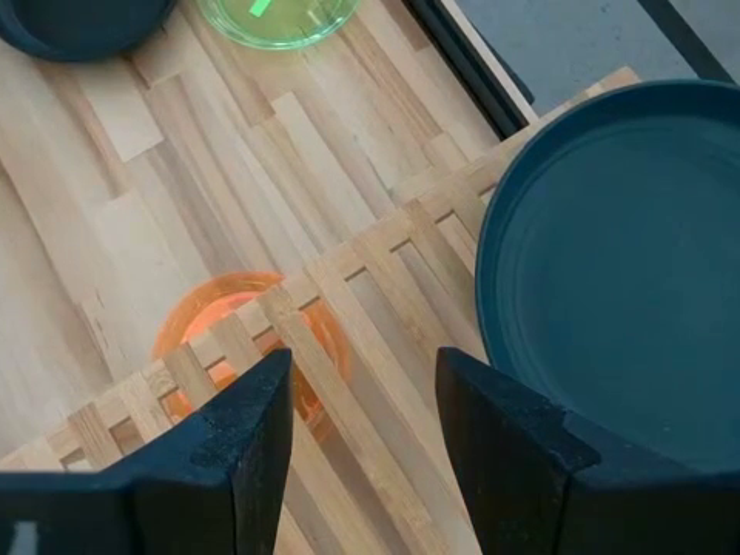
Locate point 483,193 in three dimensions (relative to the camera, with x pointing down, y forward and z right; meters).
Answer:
(-0.044, 0.268, 0.058)

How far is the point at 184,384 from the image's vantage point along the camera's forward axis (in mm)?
237

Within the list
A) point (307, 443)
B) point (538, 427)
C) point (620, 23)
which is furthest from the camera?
point (620, 23)

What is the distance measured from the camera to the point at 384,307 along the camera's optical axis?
25.2 cm

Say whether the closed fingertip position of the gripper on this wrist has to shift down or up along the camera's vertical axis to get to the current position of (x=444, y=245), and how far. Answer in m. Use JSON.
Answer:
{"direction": "up", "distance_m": 0.035}

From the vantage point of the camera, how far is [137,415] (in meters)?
0.232

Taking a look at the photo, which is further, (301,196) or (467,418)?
(301,196)

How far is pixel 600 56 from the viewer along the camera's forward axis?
4.744 ft

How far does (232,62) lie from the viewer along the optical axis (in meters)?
0.449

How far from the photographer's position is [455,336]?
0.825ft

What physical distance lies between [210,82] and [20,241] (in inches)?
8.56

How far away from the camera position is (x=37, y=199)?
16.21 inches

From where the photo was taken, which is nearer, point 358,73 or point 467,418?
point 467,418

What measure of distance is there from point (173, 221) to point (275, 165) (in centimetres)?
10.1

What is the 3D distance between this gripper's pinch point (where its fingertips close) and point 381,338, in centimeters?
14.0

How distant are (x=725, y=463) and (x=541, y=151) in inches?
6.34

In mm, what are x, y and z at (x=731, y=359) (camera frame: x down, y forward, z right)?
(38, 244, 165)

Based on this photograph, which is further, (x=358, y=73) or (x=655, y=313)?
(x=358, y=73)

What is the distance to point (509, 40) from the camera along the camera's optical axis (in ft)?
4.674

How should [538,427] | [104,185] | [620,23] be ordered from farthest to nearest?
[620,23] > [104,185] > [538,427]

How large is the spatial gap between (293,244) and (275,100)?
134 mm

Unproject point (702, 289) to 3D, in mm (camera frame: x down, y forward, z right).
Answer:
(5, 248, 154)

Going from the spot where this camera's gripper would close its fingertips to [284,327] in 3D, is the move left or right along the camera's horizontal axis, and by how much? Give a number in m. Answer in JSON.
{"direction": "left", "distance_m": 0.043}

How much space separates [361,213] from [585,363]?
0.243 metres

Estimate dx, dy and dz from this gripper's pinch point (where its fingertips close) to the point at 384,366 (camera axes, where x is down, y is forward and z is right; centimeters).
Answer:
(2.4, 13.7, 0.6)

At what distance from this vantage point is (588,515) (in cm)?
5.9

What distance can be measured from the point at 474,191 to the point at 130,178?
12.17 inches
